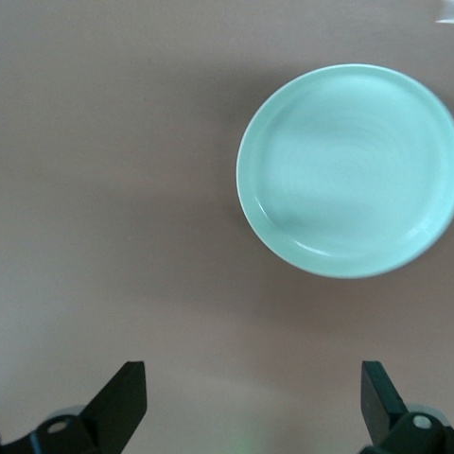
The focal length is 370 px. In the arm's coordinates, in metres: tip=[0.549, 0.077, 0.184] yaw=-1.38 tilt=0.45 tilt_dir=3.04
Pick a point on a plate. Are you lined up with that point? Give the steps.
Plate: pixel (351, 163)
Where the gripper would land: (294, 194)
Error right in the picture ≈ 0.049 m
Error up in the picture ≈ 0.030 m
Picture right, in the arm's axes = (cos(yaw), sin(yaw)) = (cos(-1.38), sin(-1.38)) = (0.190, -0.982)
Picture up, in the arm's axes = (-sin(yaw), cos(yaw)) = (0.982, 0.190)
Move = error right × picture right + error up × picture up = 0.049 × (0.190, -0.982) + 0.030 × (0.982, 0.190) = (0.039, -0.042) m
Target = tip + move = (0.549, 0.077) + (0.039, -0.042) = (0.588, 0.035) m
Distance to move = √(0.039² + (-0.042)²) = 0.057 m
Lined up (within 0.02 m)? 0.057 ≥ 0.02, so no
